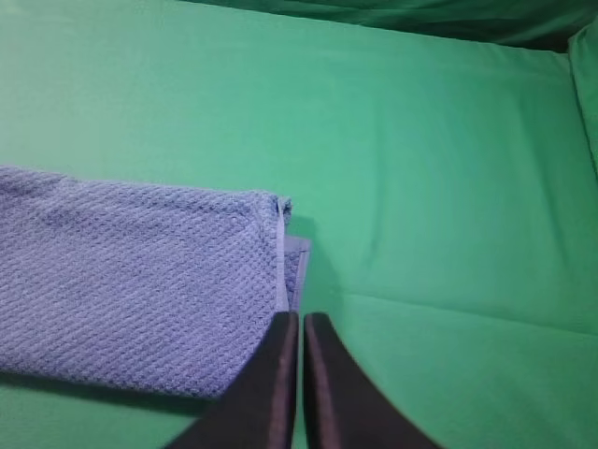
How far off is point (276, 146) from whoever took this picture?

61.8 cm

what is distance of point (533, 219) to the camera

59.0 cm

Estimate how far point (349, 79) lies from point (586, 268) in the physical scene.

32.4 cm

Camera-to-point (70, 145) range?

60.8 cm

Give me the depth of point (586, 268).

56.6 cm

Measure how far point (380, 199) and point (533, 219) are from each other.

15.8 cm

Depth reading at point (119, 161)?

60.2 cm

